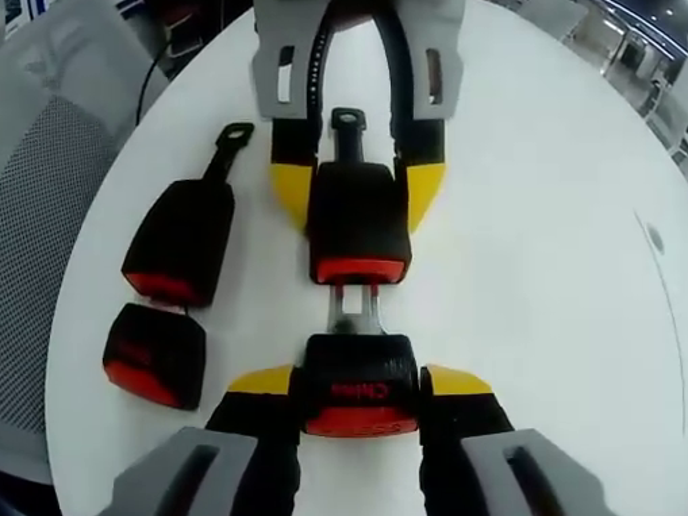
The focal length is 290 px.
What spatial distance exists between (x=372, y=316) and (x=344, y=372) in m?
0.039

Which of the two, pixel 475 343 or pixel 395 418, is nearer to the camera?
pixel 395 418

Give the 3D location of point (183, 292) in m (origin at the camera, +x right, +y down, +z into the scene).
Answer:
(-0.078, 0.017, 0.123)

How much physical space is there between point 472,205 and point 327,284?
0.127 meters

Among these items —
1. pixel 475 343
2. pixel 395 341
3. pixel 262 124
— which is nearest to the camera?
pixel 395 341

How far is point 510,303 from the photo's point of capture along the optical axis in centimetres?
16.3

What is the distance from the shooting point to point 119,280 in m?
0.147

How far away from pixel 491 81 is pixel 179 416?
0.466m

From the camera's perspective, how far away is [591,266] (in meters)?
0.182

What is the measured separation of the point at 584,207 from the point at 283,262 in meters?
0.285

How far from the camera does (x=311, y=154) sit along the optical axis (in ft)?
0.421

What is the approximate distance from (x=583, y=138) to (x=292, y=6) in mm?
408

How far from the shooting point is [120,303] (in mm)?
140

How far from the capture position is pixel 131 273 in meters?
0.114

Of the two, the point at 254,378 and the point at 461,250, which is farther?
the point at 461,250

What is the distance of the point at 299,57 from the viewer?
0.099 metres

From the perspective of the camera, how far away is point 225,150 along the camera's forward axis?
7.65 inches

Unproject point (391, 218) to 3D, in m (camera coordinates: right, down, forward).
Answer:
(0.024, -0.020, 0.145)

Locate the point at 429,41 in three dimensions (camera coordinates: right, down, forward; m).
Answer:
(0.037, -0.095, 0.095)

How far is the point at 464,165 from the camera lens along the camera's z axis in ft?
0.712

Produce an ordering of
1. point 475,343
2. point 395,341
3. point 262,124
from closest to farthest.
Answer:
1. point 395,341
2. point 475,343
3. point 262,124

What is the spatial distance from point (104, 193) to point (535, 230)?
1.193 feet

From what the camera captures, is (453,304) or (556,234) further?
(556,234)
